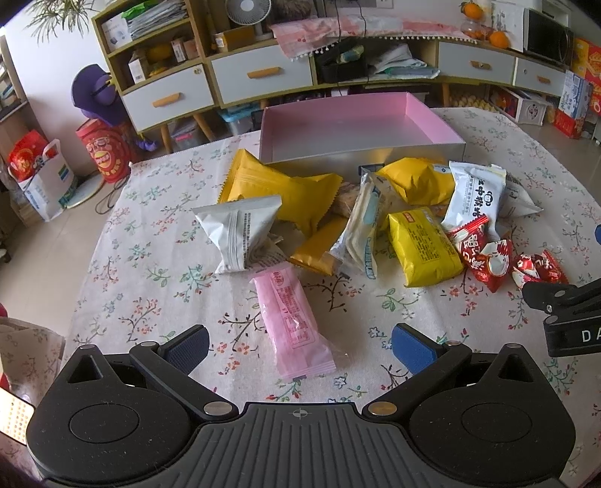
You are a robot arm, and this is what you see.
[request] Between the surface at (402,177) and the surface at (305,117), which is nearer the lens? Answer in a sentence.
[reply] When the surface at (305,117) and the surface at (402,177) are compared by distance to the camera, the closer is the surface at (402,177).
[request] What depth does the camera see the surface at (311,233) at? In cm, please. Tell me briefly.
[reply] The surface at (311,233) is at a depth of 27.1 cm.
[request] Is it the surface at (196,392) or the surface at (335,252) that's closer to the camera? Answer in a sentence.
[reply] Of the surface at (335,252) and the surface at (196,392), the one nearer the lens is the surface at (196,392).
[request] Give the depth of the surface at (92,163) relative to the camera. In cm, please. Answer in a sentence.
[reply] The camera is separated from the surface at (92,163) by 120.1 cm.
